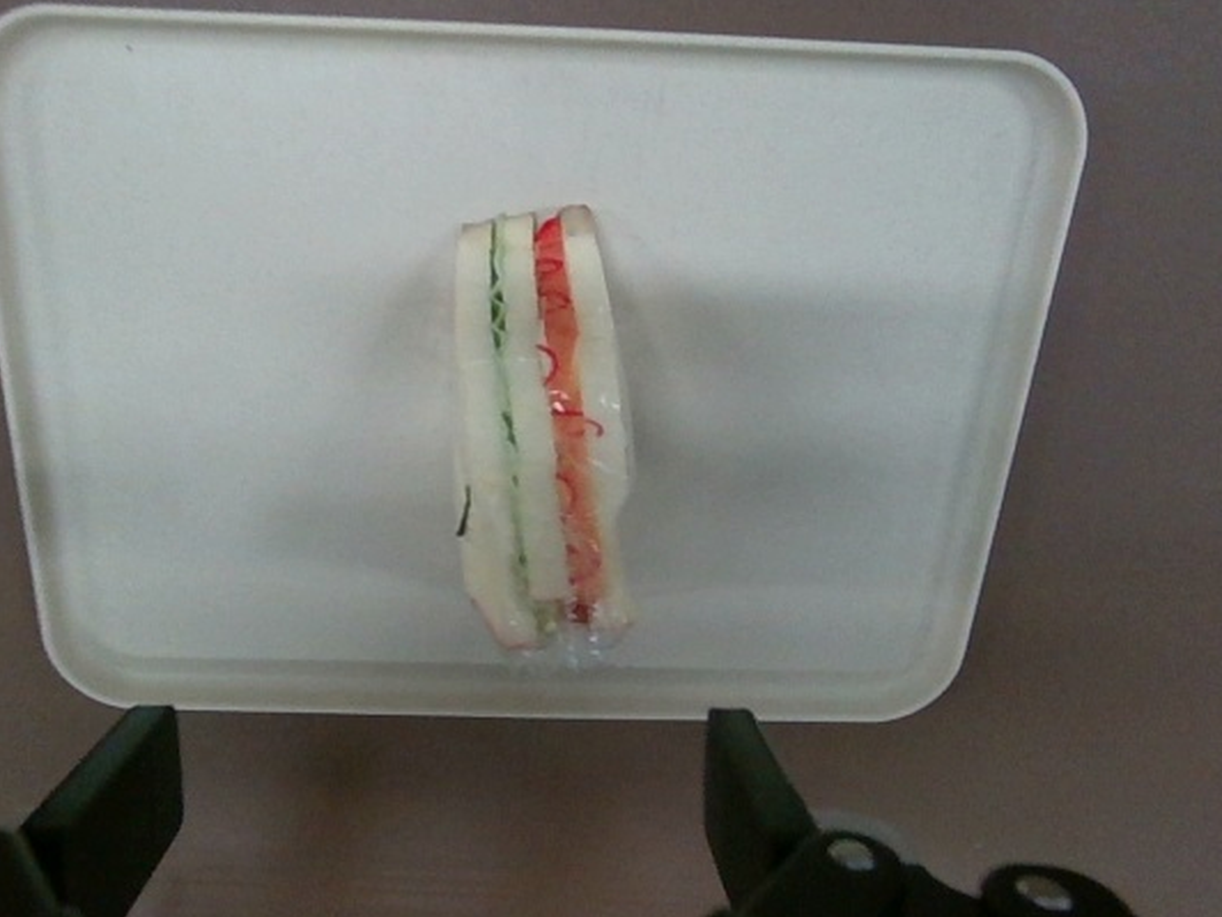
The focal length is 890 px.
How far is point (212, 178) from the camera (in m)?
0.308
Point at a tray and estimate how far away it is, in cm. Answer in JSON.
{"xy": [191, 191], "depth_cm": 30.9}
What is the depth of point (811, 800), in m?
0.403
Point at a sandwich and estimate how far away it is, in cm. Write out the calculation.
Location: (545, 433)
Endpoints: (540, 219), (547, 640)
Apparent size = sqrt((547 - 540)^2 + (640 - 219)^2) = 421 px
True size: about 14.3 cm
Distance = focal length * true size / apparent size = 890 * 14.3 / 421 = 30.2 cm
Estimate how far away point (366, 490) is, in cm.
34.8
